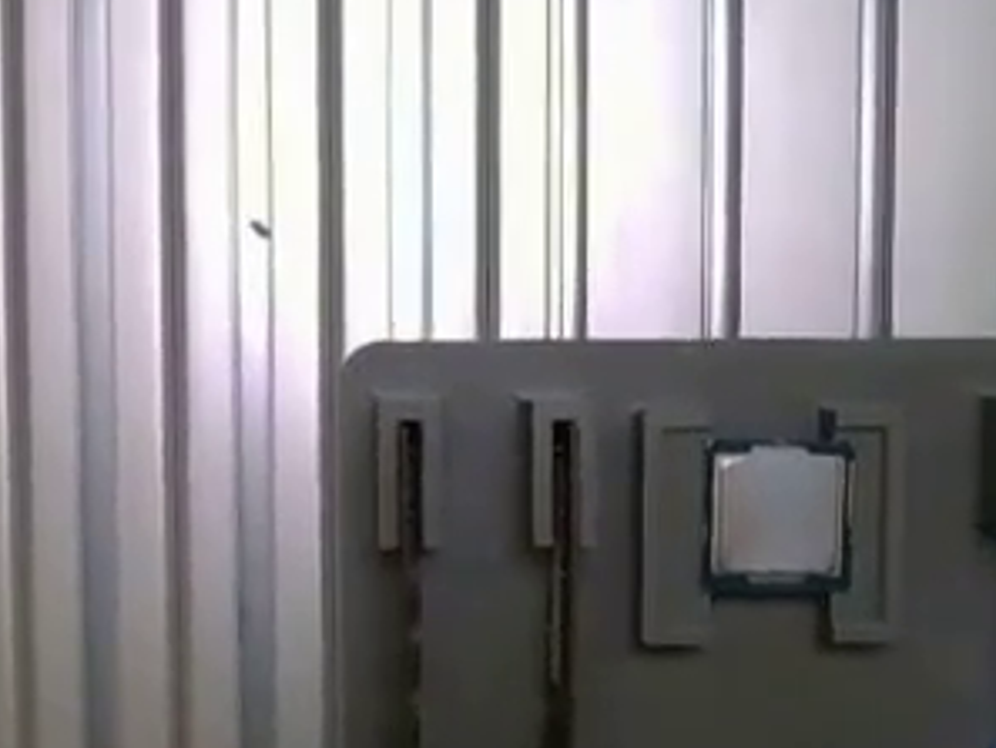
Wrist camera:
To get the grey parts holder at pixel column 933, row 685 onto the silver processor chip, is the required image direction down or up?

up

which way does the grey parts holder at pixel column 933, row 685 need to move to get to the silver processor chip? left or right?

left

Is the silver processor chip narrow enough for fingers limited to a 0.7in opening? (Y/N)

N

